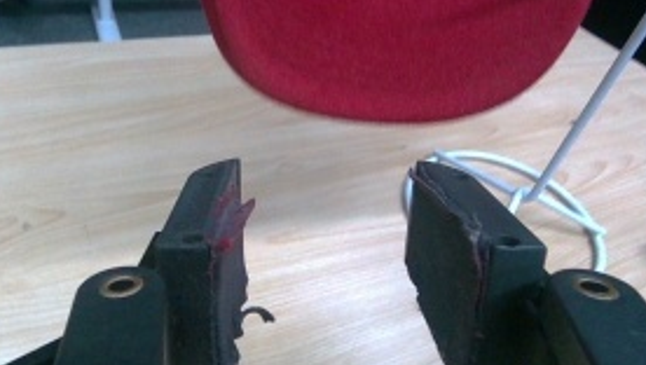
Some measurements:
**What's the camera depth reading for the spot at pixel (120, 195), in m? Number only.**
0.295

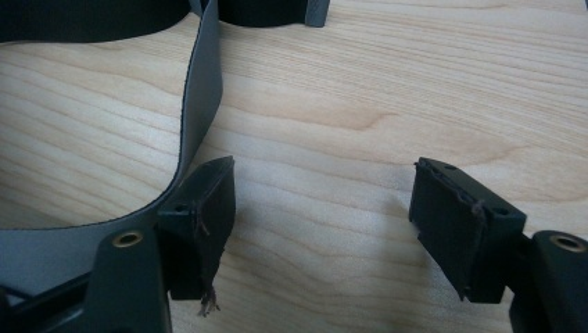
**What's the camera depth reading for the spot at pixel (387, 186), in m? Number only.**
0.115

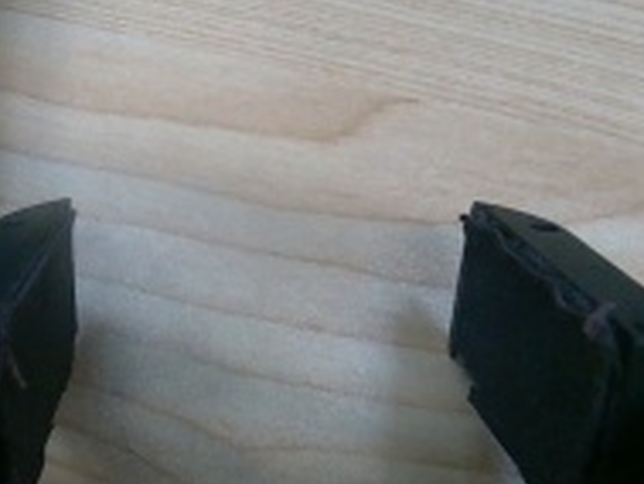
**What's the camera depth reading for the spot at pixel (236, 8), in m? Number only.**
0.142

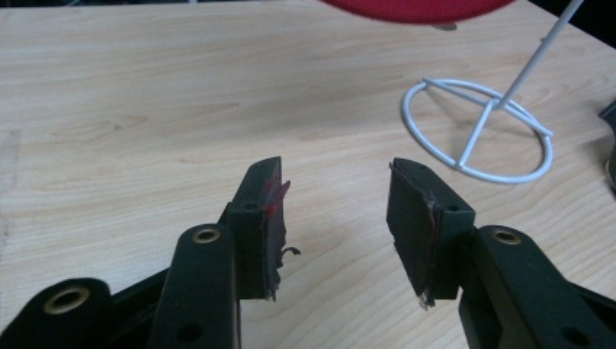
**What's the camera depth reading for the spot at pixel (111, 85), in m? Number only.**
0.254

